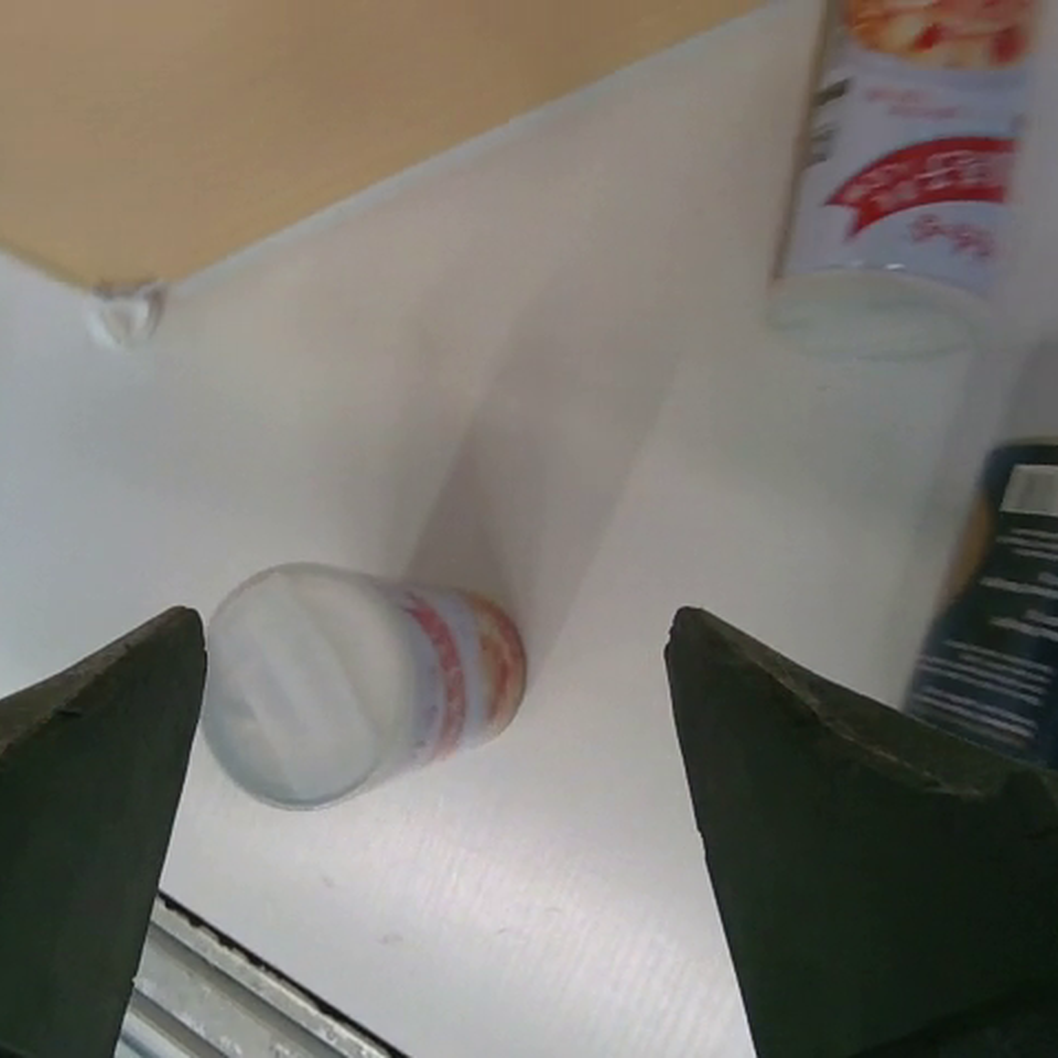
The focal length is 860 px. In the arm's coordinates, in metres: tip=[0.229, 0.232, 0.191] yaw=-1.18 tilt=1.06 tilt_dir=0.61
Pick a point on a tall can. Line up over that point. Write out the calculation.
Tall can: pixel (915, 115)
Spot straight below the gripper: (614, 629)
Offset right in the image ≈ 0.101 m
Offset up in the image ≈ 0.146 m
Image right, in the arm's axes = (cos(yaw), sin(yaw)) = (cos(-1.18), sin(-1.18)) = (0.381, -0.925)
Image up, in the arm's axes = (-sin(yaw), cos(yaw)) = (0.925, 0.381)
Move = offset right × image right + offset up × image up = 0.101 × (0.381, -0.925) + 0.146 × (0.925, 0.381) = (0.174, -0.038) m
Target = tip + move = (0.229, 0.232) + (0.174, -0.038) = (0.403, 0.194) m
Distance to move = √(0.174² + (-0.038)²) = 0.178 m
Lined up before moving (within 0.02 m)? 0.178 ≥ 0.02, so no
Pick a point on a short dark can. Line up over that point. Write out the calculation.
Short dark can: pixel (1028, 671)
Spot straight below the gripper: (614, 629)
Offset right in the image ≈ 0.115 m
Offset up in the image ≈ -0.012 m
Image right, in the arm's axes = (cos(yaw), sin(yaw)) = (cos(-1.18), sin(-1.18)) = (0.381, -0.925)
Image up, in the arm's axes = (-sin(yaw), cos(yaw)) = (0.925, 0.381)
Move = offset right × image right + offset up × image up = 0.115 × (0.381, -0.925) + (-0.012) × (0.925, 0.381) = (0.033, -0.111) m
Target = tip + move = (0.229, 0.232) + (0.033, -0.111) = (0.262, 0.121) m
Distance to move = √(0.033² + (-0.111)²) = 0.116 m
Lined up before moving (within 0.02 m)? 0.116 ≥ 0.02, so no
